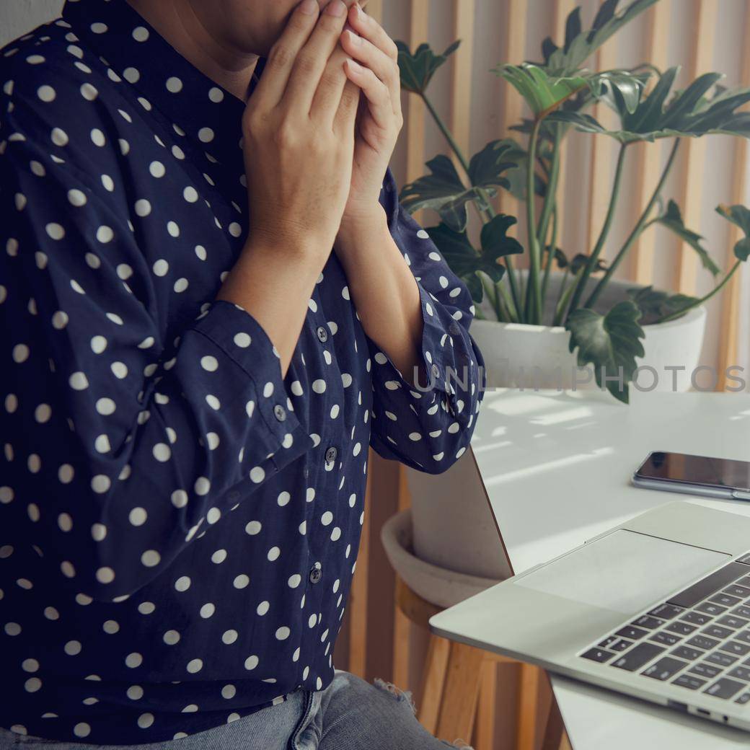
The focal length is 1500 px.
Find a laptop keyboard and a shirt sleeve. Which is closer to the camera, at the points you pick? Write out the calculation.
Laptop keyboard: pixel (738, 621), depth ≈ 80.2 cm
Shirt sleeve: pixel (442, 363), depth ≈ 99.5 cm
Depths: 80.2 < 99.5
Answer: laptop keyboard
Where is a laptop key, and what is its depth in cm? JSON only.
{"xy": [709, 585], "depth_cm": 84.5}
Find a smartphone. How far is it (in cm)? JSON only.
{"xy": [747, 482], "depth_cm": 104.2}
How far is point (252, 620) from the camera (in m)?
0.87
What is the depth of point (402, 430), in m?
1.01
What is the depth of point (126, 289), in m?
0.77
